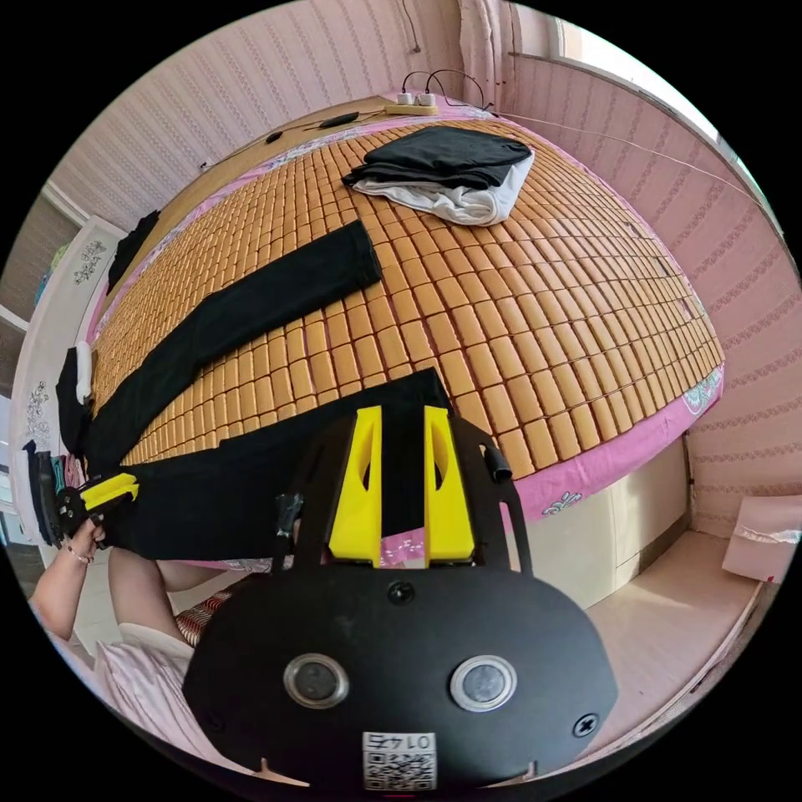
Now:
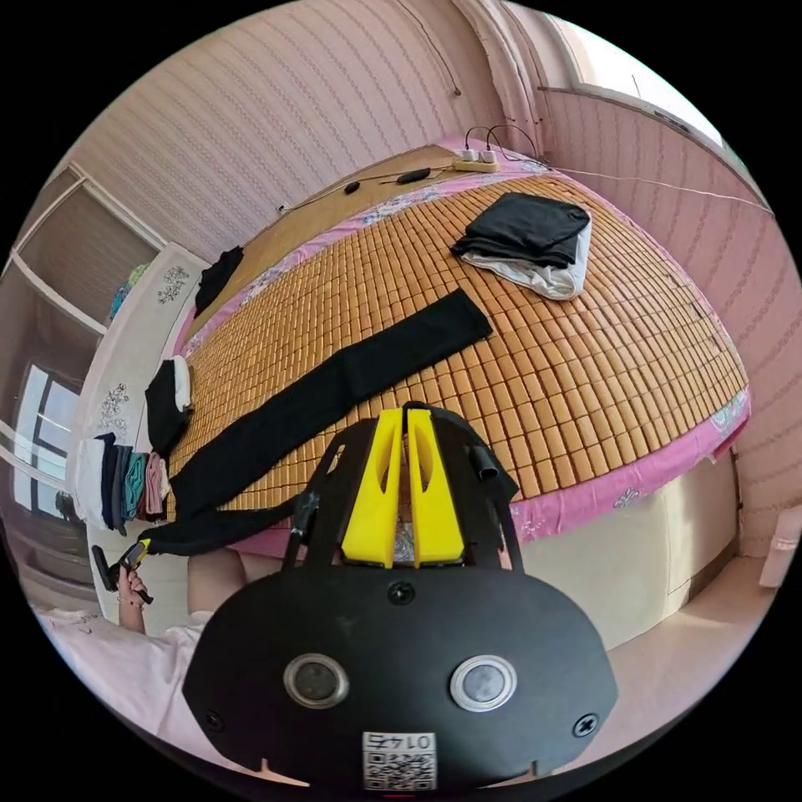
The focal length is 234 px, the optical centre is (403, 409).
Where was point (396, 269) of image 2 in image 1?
[278, 209]
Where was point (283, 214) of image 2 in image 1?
[204, 171]
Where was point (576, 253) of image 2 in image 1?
[505, 180]
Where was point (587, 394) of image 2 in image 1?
[504, 352]
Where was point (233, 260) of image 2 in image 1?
[148, 225]
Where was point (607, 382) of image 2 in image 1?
[538, 335]
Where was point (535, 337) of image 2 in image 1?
[429, 271]
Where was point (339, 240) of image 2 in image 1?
[238, 188]
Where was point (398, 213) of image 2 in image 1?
[305, 154]
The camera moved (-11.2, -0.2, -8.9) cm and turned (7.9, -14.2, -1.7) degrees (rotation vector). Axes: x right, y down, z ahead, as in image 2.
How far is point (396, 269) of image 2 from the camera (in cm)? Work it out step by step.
Same point in image 1: (278, 209)
Lens distortion: too large to triangulate
Depth ≈ 46.7 cm
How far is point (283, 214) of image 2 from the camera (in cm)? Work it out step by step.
Same point in image 1: (204, 171)
Lens distortion: too large to triangulate
Depth ≈ 110.0 cm
